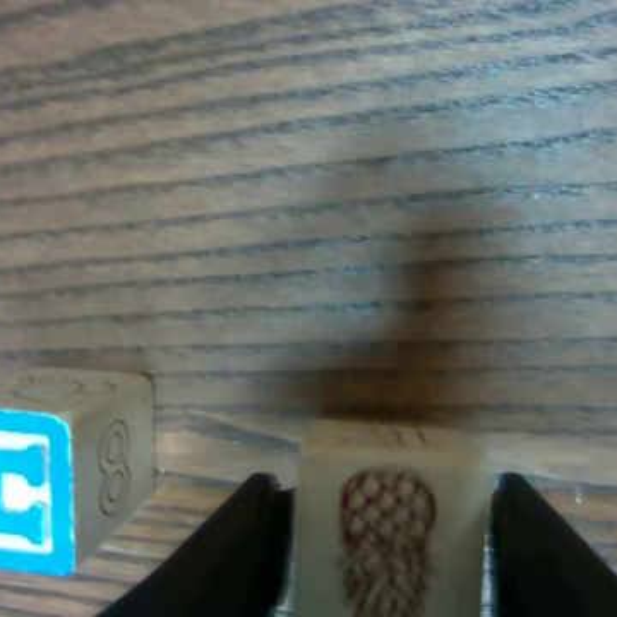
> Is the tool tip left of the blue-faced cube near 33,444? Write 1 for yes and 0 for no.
0
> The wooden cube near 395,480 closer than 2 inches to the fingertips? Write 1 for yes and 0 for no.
1
